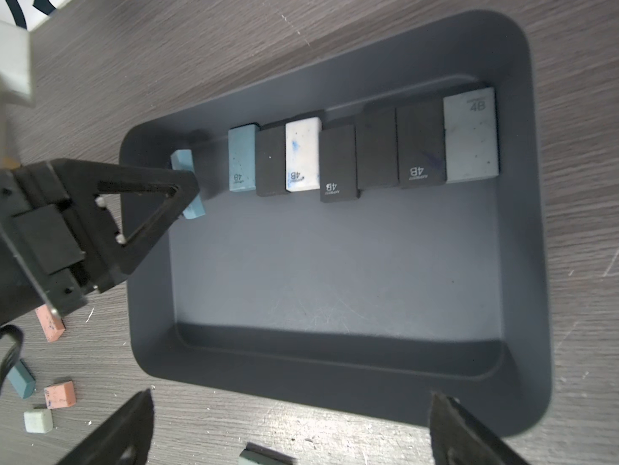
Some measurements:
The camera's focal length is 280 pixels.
After the wrist spins the camera 360 degrees about its viewing axis, where does the pink eraser @ (x=61, y=398) appear, left or right? left
If some code reports x(the white eraser @ (x=303, y=130)) > x(the pink eraser @ (x=61, y=398)) for this photo, which way across the image, right or left, does its x-axis run? right
Someone says the white eraser @ (x=303, y=130) is farther from the camera than the pink eraser @ (x=61, y=398). Are they right? no
If the gripper always grabs whichever remaining object is closest to the camera, would it grab the pink eraser @ (x=61, y=398) later than the white eraser @ (x=303, y=130)? yes
